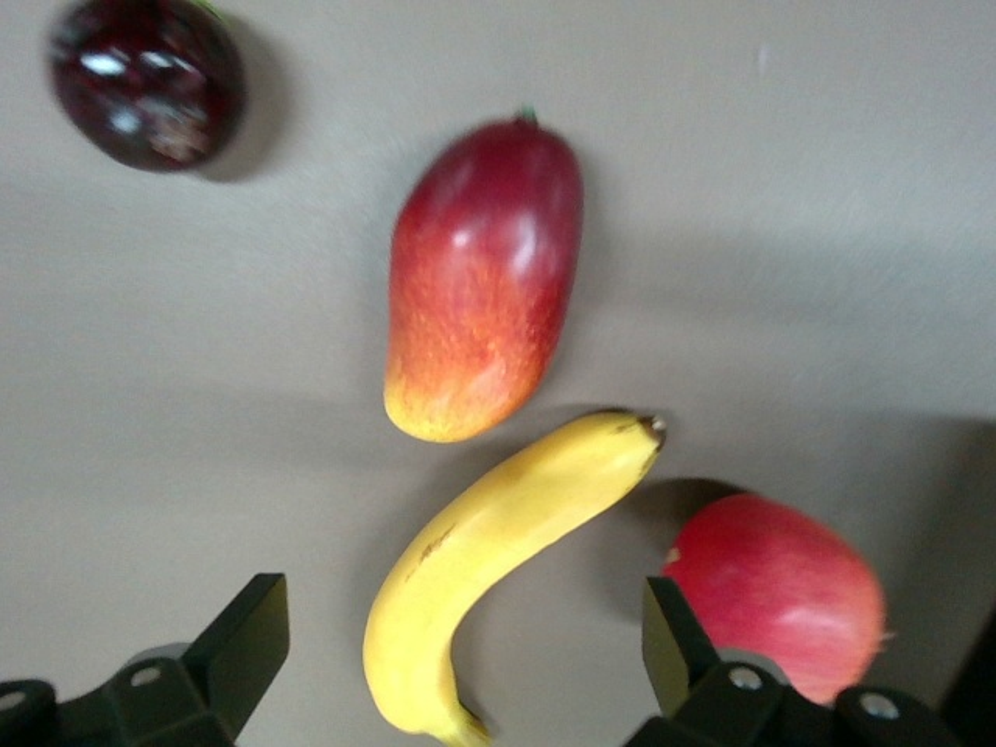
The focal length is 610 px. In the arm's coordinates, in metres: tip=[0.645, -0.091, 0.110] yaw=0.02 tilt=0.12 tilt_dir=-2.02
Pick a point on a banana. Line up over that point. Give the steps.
Banana: at (571, 473)
Where the gripper would land: (487, 497)
Gap right in the image: about 0.033 m
Gap up in the image: about 0.010 m
Image right, in the arm's axes = (cos(yaw), sin(yaw)) = (cos(0.02), sin(0.02)) = (1.000, 0.020)
Image up, in the arm's axes = (-sin(yaw), cos(yaw)) = (-0.020, 1.000)
Move = gap right * image right + gap up * image up = 0.033 * (1.000, 0.020) + 0.010 * (-0.020, 1.000) = (0.033, 0.011) m
Goal = tip + move = (0.645, -0.091) + (0.033, 0.011) = (0.678, -0.080) m
Distance to move = sqrt(0.033^2 + 0.011^2) = 0.035 m
Lined up already (within 0.02 m)? 0.035 >= 0.02, so no
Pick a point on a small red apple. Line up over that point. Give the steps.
Small red apple: at (772, 584)
Where the gripper would land: (487, 497)
Gap right in the image: about 0.100 m
Gap up in the image: about -0.018 m
Image right, in the arm's axes = (cos(yaw), sin(yaw)) = (cos(0.02), sin(0.02)) = (1.000, 0.020)
Image up, in the arm's axes = (-sin(yaw), cos(yaw)) = (-0.020, 1.000)
Move = gap right * image right + gap up * image up = 0.100 * (1.000, 0.020) + (-0.018) * (-0.020, 1.000) = (0.100, -0.016) m
Goal = tip + move = (0.645, -0.091) + (0.100, -0.016) = (0.745, -0.107) m
Distance to move = sqrt(0.100^2 + (-0.016)^2) = 0.101 m
Lined up already (within 0.02 m)? 0.101 >= 0.02, so no
